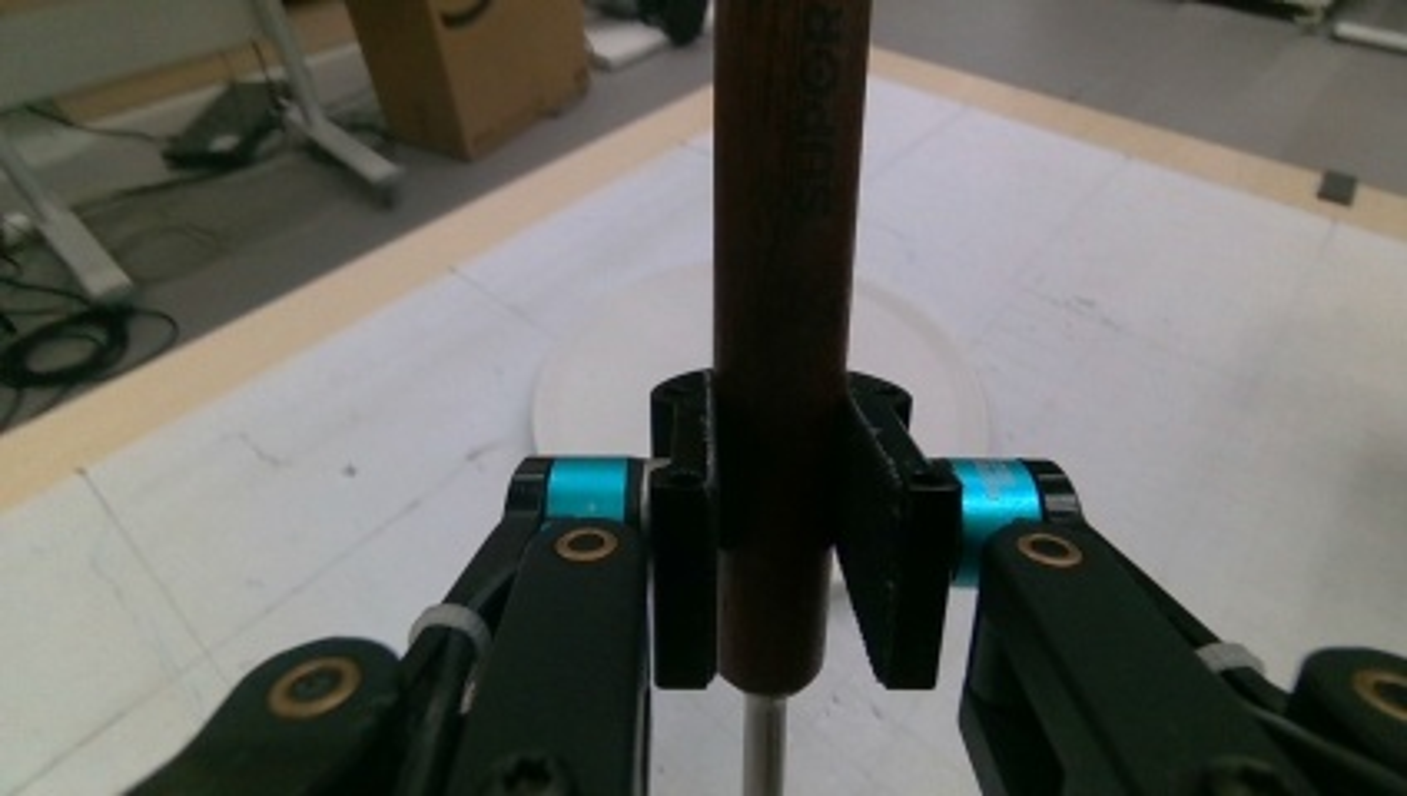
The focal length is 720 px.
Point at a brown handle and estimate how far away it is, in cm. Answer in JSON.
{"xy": [794, 41], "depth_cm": 7.8}
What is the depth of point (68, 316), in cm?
136.4
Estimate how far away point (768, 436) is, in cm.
9.5
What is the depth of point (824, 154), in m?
0.083
